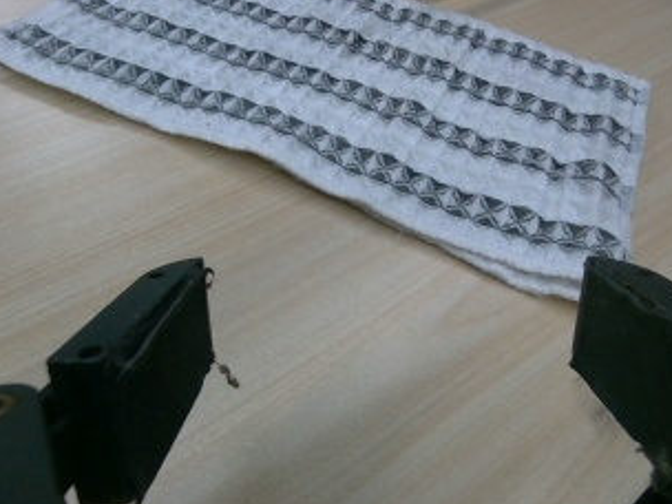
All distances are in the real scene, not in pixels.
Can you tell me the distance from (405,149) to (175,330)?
12.8 cm

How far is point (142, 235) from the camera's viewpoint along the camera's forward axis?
0.525 feet

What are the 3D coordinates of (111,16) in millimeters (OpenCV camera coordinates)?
(-107, -112, 231)

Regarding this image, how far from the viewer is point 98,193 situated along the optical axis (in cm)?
16.9

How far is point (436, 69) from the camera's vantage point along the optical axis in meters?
0.218

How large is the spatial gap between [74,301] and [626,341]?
0.143 meters

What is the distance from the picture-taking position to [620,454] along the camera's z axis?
0.128 m

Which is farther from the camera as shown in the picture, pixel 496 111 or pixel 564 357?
pixel 496 111

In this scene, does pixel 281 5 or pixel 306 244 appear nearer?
pixel 306 244

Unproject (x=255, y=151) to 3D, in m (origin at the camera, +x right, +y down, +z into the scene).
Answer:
(-0.030, -0.037, 0.180)

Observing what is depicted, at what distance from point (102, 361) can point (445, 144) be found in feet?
0.512

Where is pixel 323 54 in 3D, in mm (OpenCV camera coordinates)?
(-5, -91, 221)

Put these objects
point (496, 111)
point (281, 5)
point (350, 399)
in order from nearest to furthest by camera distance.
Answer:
point (350, 399) → point (496, 111) → point (281, 5)

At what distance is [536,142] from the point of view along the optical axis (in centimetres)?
19.3

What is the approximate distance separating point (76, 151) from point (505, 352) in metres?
0.166

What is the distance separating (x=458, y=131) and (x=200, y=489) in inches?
6.11

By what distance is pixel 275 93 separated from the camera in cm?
20.1

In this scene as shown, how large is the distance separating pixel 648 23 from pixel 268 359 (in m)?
0.288

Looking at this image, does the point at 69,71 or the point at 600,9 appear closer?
the point at 69,71

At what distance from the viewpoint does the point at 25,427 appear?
0.193ft

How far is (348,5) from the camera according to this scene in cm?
24.4

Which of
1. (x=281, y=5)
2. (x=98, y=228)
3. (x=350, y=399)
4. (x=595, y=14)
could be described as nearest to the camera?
(x=350, y=399)

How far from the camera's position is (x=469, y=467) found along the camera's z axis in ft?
0.406
